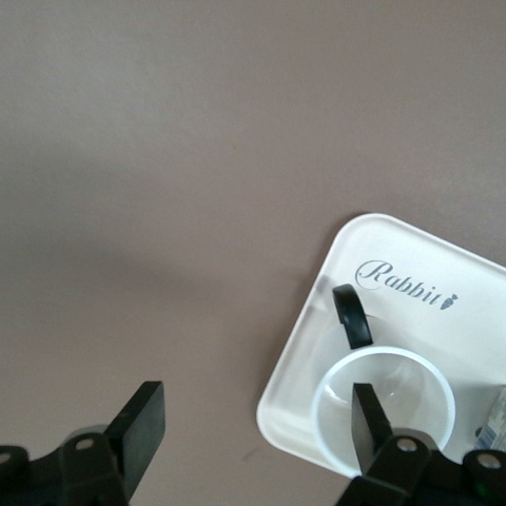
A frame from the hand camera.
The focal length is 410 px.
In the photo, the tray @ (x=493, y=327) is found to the right of the gripper.
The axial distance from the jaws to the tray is 7.0 inches.
